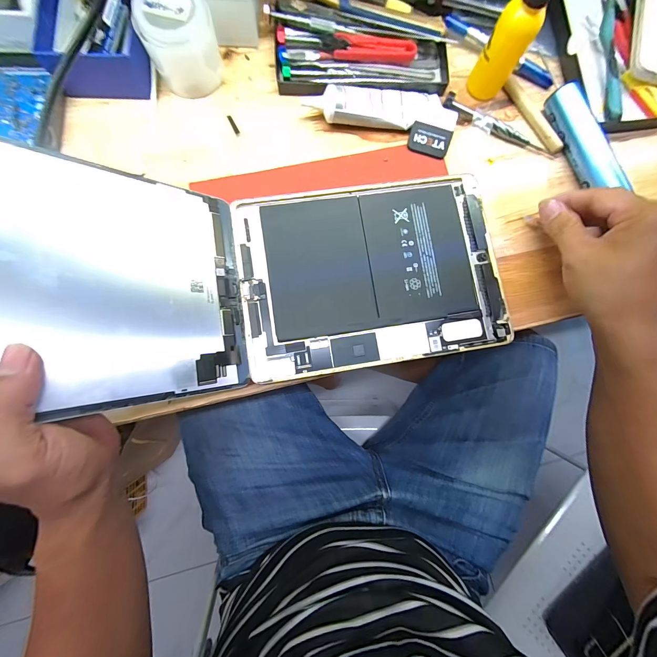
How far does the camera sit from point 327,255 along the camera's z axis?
275 millimetres

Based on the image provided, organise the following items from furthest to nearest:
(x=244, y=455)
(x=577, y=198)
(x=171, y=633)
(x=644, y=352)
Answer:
(x=171, y=633) → (x=244, y=455) → (x=577, y=198) → (x=644, y=352)

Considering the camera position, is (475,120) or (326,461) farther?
(326,461)

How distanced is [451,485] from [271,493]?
0.245 meters

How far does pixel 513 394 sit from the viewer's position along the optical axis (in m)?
0.433

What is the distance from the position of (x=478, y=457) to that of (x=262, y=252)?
15.86 inches

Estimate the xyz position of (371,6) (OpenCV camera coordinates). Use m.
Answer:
(0.044, -0.327, 0.303)

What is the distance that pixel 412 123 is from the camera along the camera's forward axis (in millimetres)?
294

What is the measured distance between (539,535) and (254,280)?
0.668 m

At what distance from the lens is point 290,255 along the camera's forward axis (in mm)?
272

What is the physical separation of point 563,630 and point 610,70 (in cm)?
83.6

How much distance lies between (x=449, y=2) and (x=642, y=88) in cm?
22.4

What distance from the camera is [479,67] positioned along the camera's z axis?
0.298 metres

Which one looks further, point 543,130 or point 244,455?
point 244,455

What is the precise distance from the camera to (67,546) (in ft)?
0.610

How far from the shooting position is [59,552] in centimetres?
18.6

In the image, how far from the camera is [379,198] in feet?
0.931

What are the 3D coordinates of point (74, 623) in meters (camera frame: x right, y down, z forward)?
(-0.175, 0.204, 0.206)

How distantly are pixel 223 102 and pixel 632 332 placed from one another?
0.411m

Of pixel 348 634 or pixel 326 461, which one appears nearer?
pixel 348 634

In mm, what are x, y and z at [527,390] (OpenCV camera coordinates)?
(289, 89, 432)

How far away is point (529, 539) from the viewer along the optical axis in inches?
21.05

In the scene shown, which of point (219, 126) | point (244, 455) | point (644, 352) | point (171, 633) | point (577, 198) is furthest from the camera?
point (171, 633)
